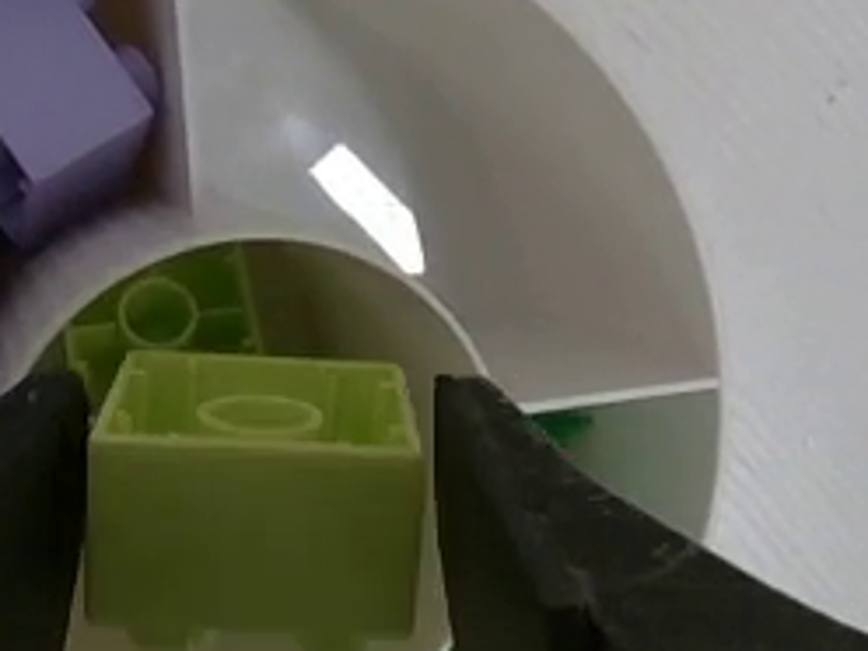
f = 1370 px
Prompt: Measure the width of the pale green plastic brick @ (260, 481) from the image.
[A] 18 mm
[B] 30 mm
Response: B

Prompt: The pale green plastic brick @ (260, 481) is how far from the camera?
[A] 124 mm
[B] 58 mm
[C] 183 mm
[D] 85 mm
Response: A

